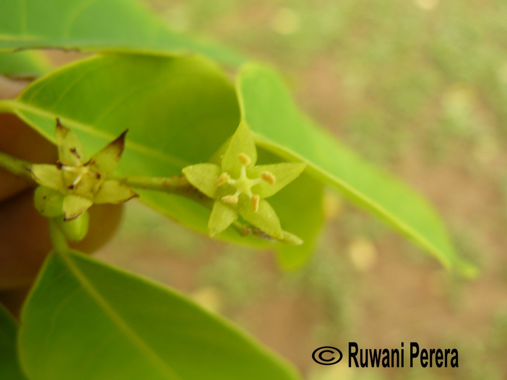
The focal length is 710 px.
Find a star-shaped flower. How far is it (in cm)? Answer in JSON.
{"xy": [243, 186], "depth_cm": 10.0}
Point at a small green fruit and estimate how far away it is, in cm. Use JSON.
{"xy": [74, 227], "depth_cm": 10.4}
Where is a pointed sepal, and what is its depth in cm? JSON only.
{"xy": [114, 193], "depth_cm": 10.0}
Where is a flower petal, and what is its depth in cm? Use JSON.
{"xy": [238, 148], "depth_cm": 10.1}
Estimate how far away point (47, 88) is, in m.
0.118
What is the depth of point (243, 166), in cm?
10.0
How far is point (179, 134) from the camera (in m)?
0.128
